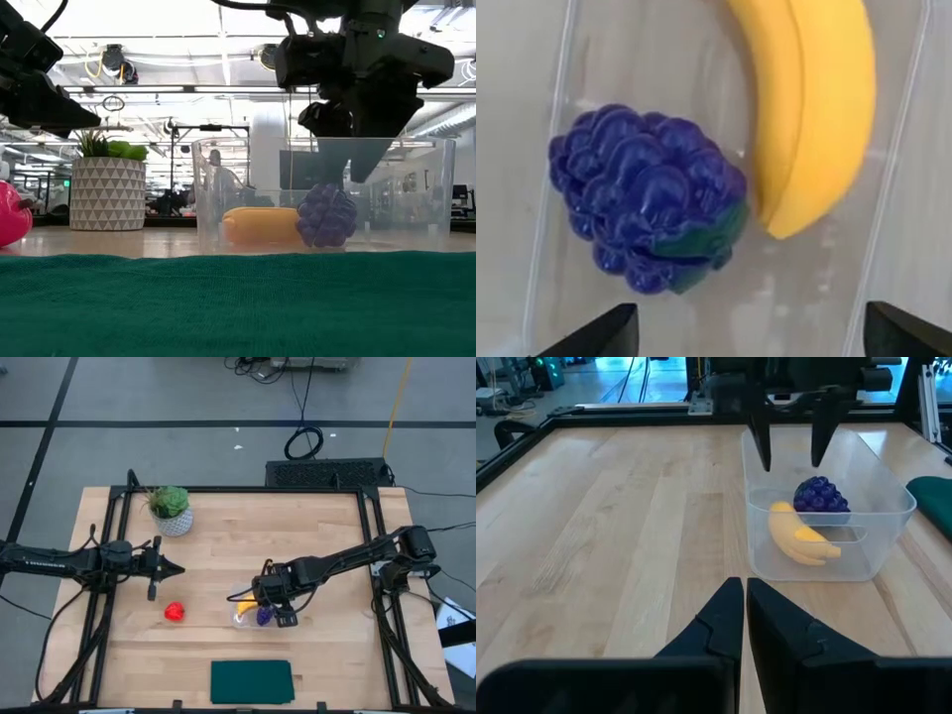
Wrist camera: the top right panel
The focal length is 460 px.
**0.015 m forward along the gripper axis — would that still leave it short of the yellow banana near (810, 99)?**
yes

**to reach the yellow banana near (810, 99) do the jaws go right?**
yes

